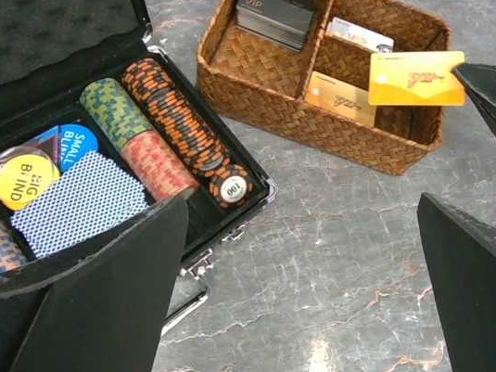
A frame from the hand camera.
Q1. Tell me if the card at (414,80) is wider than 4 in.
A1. no

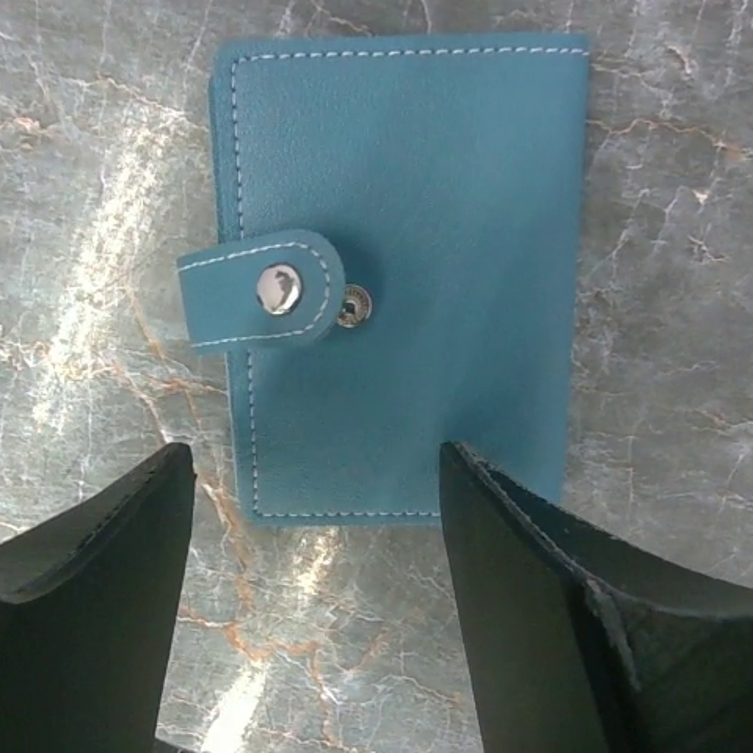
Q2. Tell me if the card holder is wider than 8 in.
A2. no

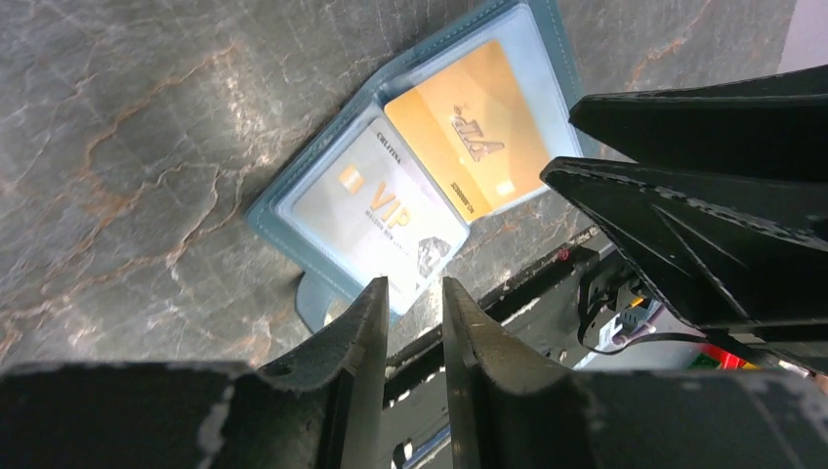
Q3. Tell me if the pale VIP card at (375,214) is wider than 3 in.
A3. no

